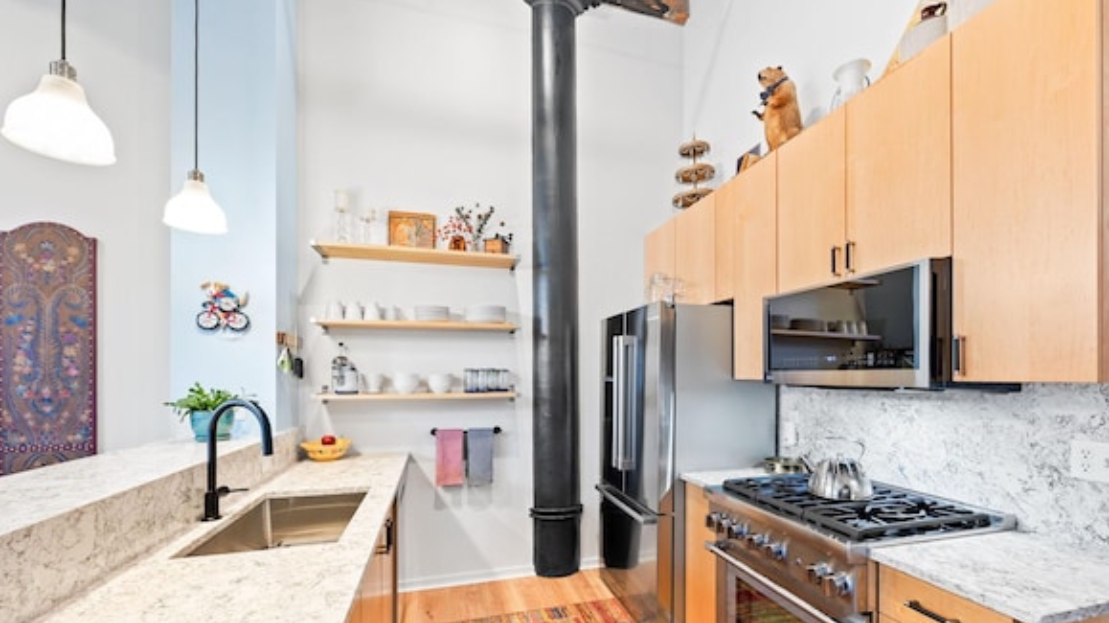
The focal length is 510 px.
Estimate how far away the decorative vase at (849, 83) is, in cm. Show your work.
Opposite edges: (869, 60), (832, 108)
Actual size ≈ 24.3 cm
Size in the image = √((869 − 832)² + (108 − 60)²) = 61 px
Depth = focal length × actual size / size in the image = 510 × 24.3 / 61 = 203.2 cm
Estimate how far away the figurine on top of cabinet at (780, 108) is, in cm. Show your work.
Opposite edges: (766, 66), (780, 147)
Actual size ≈ 38.4 cm
Size in the image = √((780 − 766)² + (147 − 66)²) = 82 px
Depth = focal length × actual size / size in the image = 510 × 38.4 / 82 = 238.8 cm
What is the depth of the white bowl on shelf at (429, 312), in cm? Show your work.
Opposite edges: (413, 313), (450, 313)
Actual size ≈ 22.8 cm
Size in the image = 450 − 413 = 37 px
Depth = focal length × actual size / size in the image = 510 × 22.8 / 37 = 314.3 cm
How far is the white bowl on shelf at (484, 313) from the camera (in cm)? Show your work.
Opposite edges: (466, 313), (506, 313)
Actual size ≈ 26.1 cm
Size in the image = 506 − 466 = 40 px
Depth = focal length × actual size / size in the image = 510 × 26.1 / 40 = 332.8 cm
